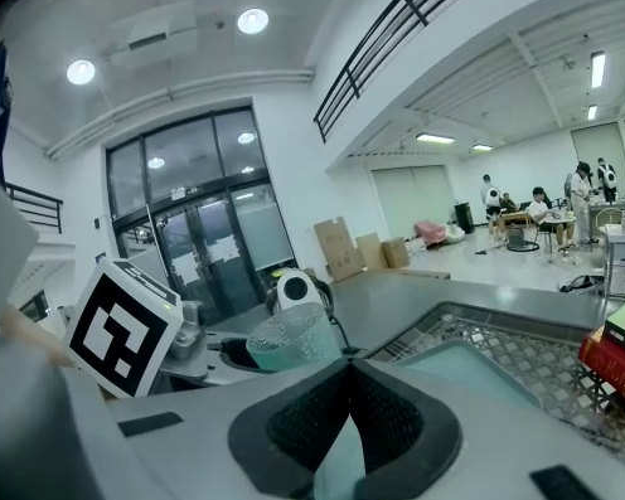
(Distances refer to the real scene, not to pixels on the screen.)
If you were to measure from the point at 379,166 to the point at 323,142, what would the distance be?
1586 mm

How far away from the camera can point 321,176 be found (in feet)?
13.51

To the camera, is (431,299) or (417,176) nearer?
(431,299)

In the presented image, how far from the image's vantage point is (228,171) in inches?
153.04

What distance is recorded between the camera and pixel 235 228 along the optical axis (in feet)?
12.82

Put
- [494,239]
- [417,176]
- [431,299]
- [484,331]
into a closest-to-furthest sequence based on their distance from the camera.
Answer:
1. [484,331]
2. [431,299]
3. [494,239]
4. [417,176]

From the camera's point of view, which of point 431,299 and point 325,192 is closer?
point 431,299

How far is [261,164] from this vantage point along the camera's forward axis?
406.4 centimetres

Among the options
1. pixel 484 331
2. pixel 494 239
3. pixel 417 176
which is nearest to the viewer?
pixel 484 331

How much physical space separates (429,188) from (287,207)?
14.323ft

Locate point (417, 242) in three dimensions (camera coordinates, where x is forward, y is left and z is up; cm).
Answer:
(459.2, -278.6, 24.1)

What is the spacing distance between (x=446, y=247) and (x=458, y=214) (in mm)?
1888

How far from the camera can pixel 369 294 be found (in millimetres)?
2667

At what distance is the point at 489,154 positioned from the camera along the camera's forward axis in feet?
13.02

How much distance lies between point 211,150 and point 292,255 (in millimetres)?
2903

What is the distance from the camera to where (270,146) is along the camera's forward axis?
12.638 feet

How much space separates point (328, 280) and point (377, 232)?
5.539 ft

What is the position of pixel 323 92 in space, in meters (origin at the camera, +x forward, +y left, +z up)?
(3.605, -0.099, 3.461)

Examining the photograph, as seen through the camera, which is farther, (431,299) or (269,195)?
(269,195)

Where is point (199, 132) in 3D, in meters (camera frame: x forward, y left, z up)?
(3.755, 2.567, 2.588)

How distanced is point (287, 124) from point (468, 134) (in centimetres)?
425.3

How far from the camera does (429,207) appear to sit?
16.642 feet

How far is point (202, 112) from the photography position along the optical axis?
12.191ft
